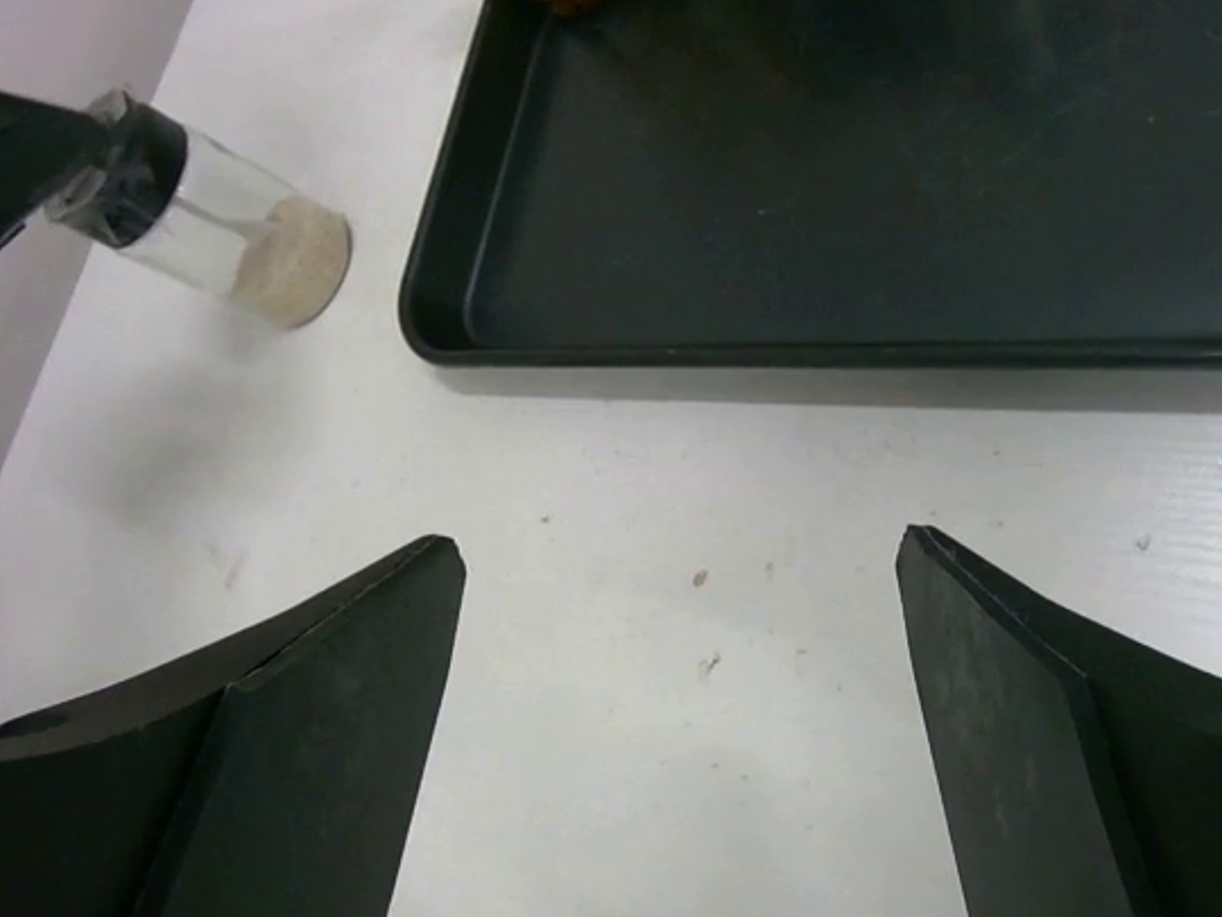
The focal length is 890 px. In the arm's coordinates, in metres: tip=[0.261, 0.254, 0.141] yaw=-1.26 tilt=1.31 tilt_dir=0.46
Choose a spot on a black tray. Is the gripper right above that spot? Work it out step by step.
Black tray: pixel (1119, 132)
Going straight down, the gripper lands at: (914, 651)
Offset right in the picture ≈ 0.080 m
Offset up in the picture ≈ 0.140 m
Picture right, in the arm's axes = (cos(yaw), sin(yaw)) = (cos(-1.26), sin(-1.26)) = (0.306, -0.952)
Picture up, in the arm's axes = (-sin(yaw), cos(yaw)) = (0.952, 0.306)
Move = offset right × picture right + offset up × picture up = 0.080 × (0.306, -0.952) + 0.140 × (0.952, 0.306) = (0.158, -0.033) m
Goal = tip + move = (0.261, 0.254) + (0.158, -0.033) = (0.419, 0.221) m
Length of the move = √(0.158² + (-0.033)²) = 0.161 m
Lined up (within 0.02 m)? 0.161 ≥ 0.02, so no
